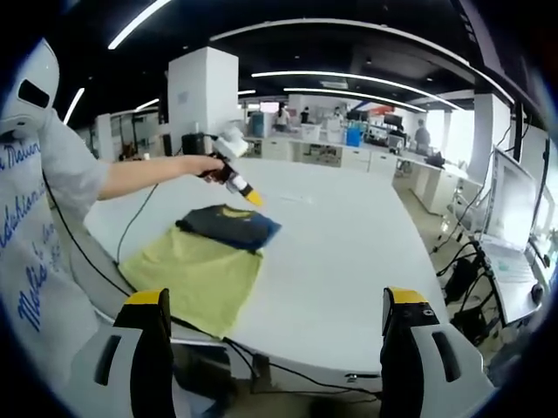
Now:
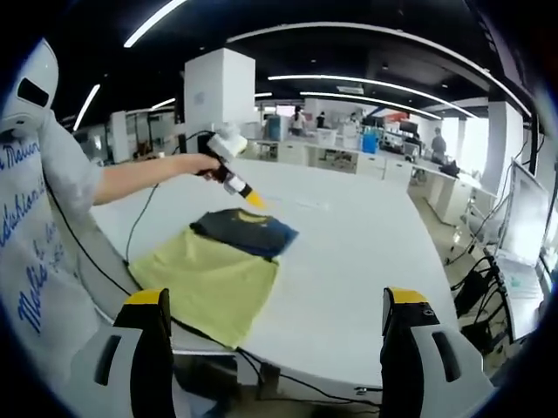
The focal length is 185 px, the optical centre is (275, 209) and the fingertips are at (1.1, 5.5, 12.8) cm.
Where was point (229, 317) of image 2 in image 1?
[217, 309]
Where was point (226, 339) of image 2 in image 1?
[213, 329]
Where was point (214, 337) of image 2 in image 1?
[202, 329]
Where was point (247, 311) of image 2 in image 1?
[232, 302]
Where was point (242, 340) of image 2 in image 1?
[229, 331]
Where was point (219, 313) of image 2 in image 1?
[206, 305]
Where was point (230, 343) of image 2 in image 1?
[217, 333]
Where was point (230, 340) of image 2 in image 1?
[217, 330]
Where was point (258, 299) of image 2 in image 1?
[242, 290]
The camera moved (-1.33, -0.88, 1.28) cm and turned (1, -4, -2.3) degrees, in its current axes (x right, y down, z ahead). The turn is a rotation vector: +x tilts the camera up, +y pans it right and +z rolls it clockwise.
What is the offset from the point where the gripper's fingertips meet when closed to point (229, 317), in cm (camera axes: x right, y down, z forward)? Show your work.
In image 1: (217, 309)
Lens distortion: too large to triangulate
Depth by eye: about 29.5 cm
Right of the camera: about -8.5 cm
Down from the camera: about 20.0 cm
From the fingertips = (right, down, depth) - fingertips = (-8.5, 20.0, 29.5) - (1.1, 5.5, 12.8) = (-9.6, 14.5, 16.7) cm
Between the fingers? no
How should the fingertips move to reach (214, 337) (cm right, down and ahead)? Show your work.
In image 1: (202, 329)
Lens distortion: too large to triangulate
Depth by eye: about 24.6 cm
Right of the camera: about -10.4 cm
Down from the camera: about 21.6 cm
From the fingertips = (right, down, depth) - fingertips = (-10.4, 21.6, 24.6) - (1.1, 5.5, 12.8) = (-11.5, 16.1, 11.8) cm
Between the fingers? no
